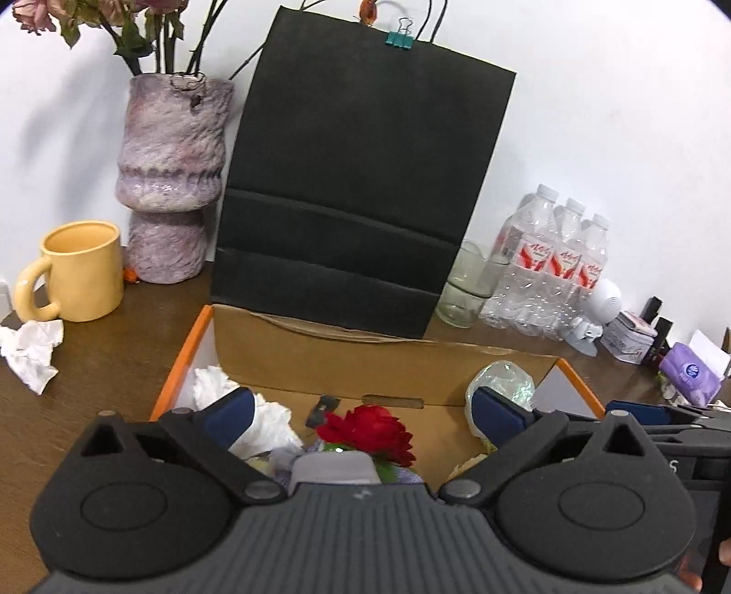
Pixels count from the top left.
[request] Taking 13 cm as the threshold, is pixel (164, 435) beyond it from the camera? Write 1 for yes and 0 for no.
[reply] 0
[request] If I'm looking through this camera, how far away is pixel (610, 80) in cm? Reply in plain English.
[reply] Looks like 34.9 cm.
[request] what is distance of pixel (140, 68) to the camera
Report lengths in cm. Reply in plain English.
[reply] 24.6 cm, roughly.
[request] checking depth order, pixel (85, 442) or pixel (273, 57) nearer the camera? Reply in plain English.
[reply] pixel (85, 442)
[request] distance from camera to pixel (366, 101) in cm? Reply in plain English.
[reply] Its depth is about 28.7 cm.
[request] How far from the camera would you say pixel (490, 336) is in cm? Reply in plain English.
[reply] The camera is 47.2 cm from pixel (490, 336).
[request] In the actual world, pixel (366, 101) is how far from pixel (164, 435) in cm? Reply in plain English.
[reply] Close to 31.8 cm.
